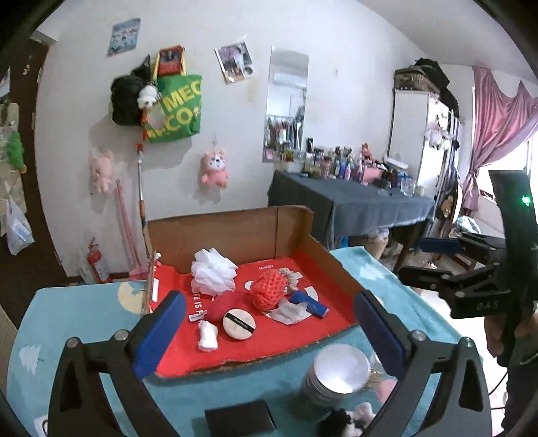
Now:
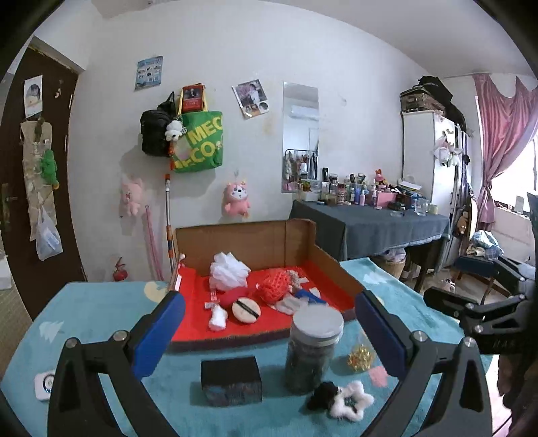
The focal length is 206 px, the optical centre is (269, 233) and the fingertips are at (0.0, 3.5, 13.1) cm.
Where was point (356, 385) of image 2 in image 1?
[365, 406]
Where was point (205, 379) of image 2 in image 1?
[212, 430]
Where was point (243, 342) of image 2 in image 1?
[239, 363]
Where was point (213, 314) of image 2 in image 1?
[202, 333]
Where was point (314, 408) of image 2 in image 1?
[325, 435]
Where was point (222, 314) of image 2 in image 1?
[211, 331]
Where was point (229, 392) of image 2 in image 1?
out of view
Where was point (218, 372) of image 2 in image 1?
[226, 423]
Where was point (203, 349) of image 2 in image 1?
[196, 376]
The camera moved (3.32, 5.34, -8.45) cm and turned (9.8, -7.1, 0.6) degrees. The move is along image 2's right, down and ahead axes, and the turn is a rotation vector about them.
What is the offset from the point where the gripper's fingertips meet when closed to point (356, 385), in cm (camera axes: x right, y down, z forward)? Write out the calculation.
Same point in image 1: (365, 406)
Lens distortion: too large to triangulate
Depth ≈ 20.5 cm
Right of the camera ≈ 11.8 cm
Down from the camera ≈ 20.6 cm
Offset = (right, down, depth) - fingertips = (11.8, 20.6, 20.5) - (0.0, 3.5, 13.1) = (11.8, 17.1, 7.4) cm
Would the fingertips close on that exact spot? no
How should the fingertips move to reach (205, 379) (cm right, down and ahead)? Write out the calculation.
Same point in image 1: (212, 430)
Lens distortion: too large to triangulate
Depth ≈ 18.0 cm
Right of the camera ≈ -7.2 cm
Down from the camera ≈ 16.2 cm
Offset = (right, down, depth) - fingertips = (-7.2, 16.2, 18.0) - (0.0, 3.5, 13.1) = (-7.2, 12.7, 4.9) cm
Would the fingertips close on that exact spot? no
